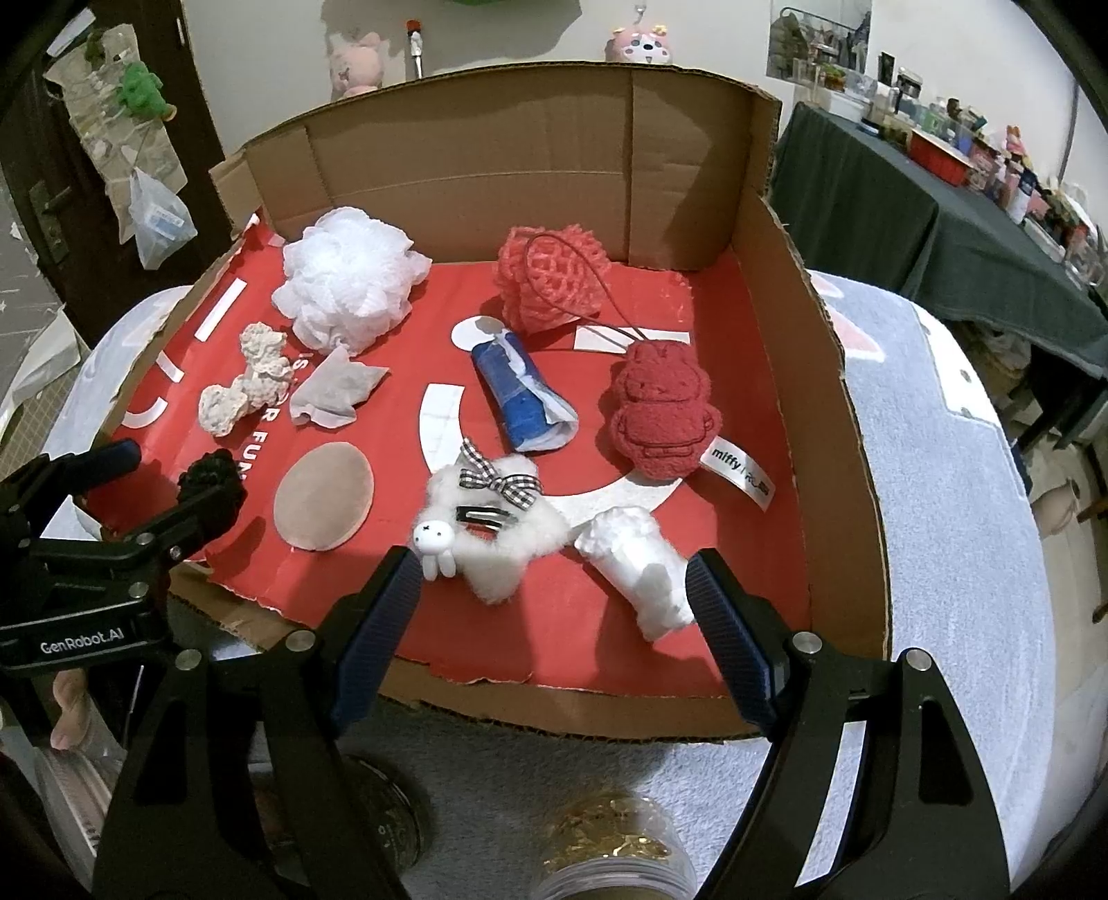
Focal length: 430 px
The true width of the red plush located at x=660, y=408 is 4.5 cm.
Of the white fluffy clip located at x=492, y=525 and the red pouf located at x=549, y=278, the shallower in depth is the white fluffy clip.
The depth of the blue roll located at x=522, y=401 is 18.6 cm.
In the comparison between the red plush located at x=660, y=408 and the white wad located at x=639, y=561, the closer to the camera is the white wad.
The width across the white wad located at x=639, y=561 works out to 2.5 cm.
